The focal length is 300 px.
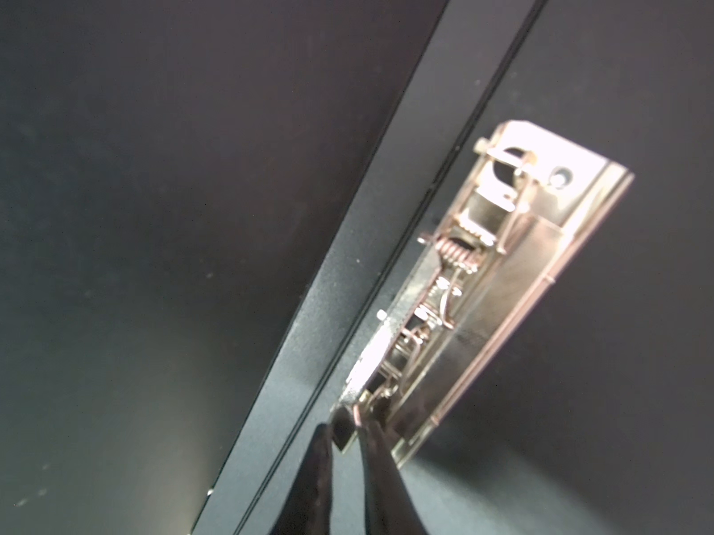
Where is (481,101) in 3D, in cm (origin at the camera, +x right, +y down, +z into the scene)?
(2.9, -3.7, 7.2)

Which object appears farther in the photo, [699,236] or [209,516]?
[209,516]

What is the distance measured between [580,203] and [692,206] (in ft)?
0.067

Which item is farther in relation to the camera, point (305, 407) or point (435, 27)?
point (305, 407)

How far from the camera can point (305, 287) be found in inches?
4.01

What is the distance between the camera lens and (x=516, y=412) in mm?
82

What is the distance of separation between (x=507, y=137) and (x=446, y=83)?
2.0cm

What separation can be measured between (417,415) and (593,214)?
2.49 inches

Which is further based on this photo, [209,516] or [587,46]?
[209,516]

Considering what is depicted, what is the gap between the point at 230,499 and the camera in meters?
0.134

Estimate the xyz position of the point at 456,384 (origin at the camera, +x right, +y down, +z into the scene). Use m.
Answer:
(0.026, 0.029, 0.081)

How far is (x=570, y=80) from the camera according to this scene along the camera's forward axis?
0.065 metres

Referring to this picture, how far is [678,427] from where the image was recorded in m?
0.070

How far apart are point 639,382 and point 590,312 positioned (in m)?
0.019

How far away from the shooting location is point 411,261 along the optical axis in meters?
0.086

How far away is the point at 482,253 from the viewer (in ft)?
0.243

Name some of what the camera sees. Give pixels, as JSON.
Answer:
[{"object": "metal clip", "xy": [500, 277]}]

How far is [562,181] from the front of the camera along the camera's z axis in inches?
2.60
